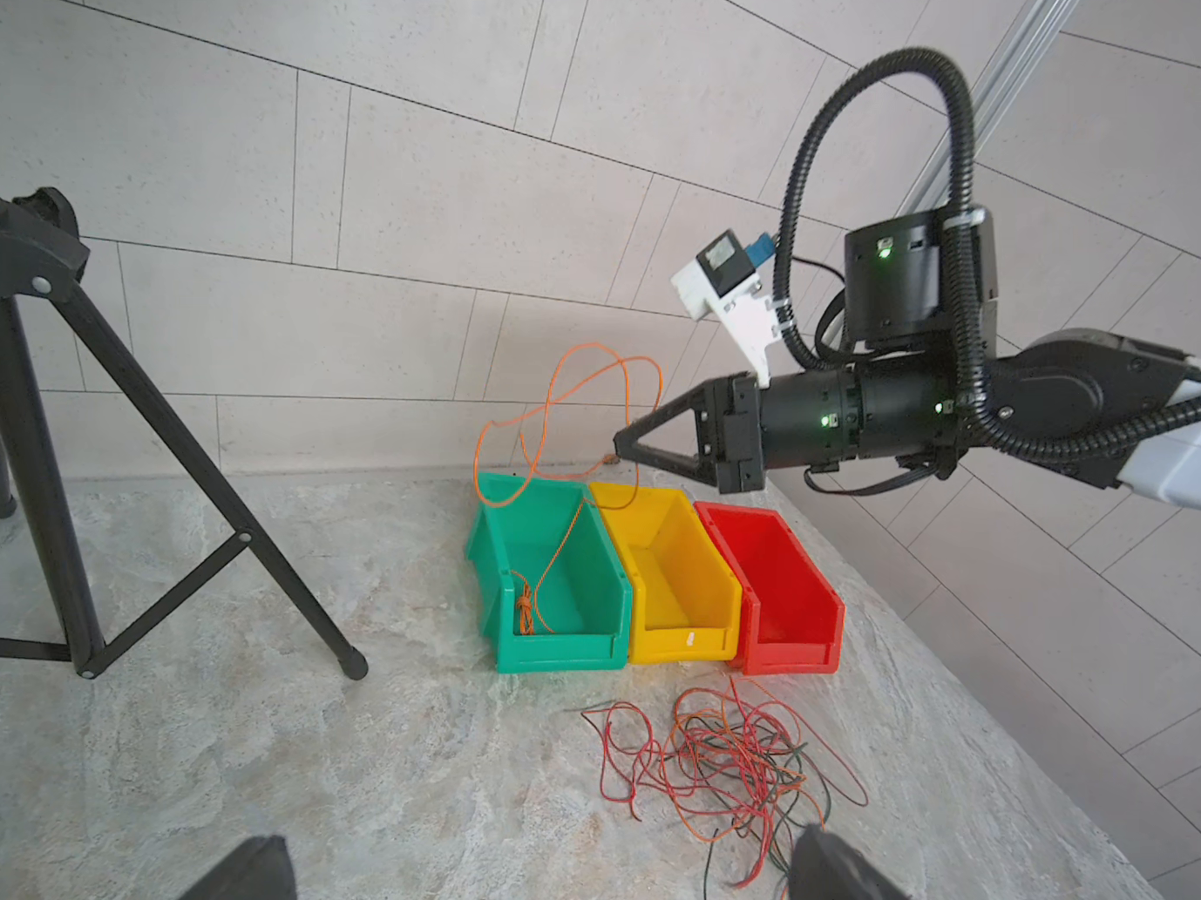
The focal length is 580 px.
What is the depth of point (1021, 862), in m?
0.535
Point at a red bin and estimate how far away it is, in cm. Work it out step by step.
Position in the image: (792, 604)
Opposite edges: (759, 508), (796, 672)
Size in pixels = √((796 − 759)² + (672 − 508)²) = 168 px
Real size ≈ 18.1 cm
Distance from the camera = focal length × real size / size in pixels = 580 × 18.1 / 168 = 62.5 cm
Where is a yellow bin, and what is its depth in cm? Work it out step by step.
Position in the image: (688, 593)
Opposite edges: (654, 488), (694, 660)
Size in pixels = √((694 − 654)² + (660 − 488)²) = 177 px
Real size ≈ 18.7 cm
Distance from the camera = focal length × real size / size in pixels = 580 × 18.7 / 177 = 61.3 cm
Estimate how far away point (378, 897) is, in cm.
36.1
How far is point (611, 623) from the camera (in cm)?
52.1
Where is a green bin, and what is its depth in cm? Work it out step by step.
Position in the image: (583, 604)
Opposite edges: (532, 482), (567, 669)
Size in pixels = √((567 − 532)² + (669 − 482)²) = 190 px
Real size ≈ 18.1 cm
Distance from the camera = focal length × real size / size in pixels = 580 × 18.1 / 190 = 55.3 cm
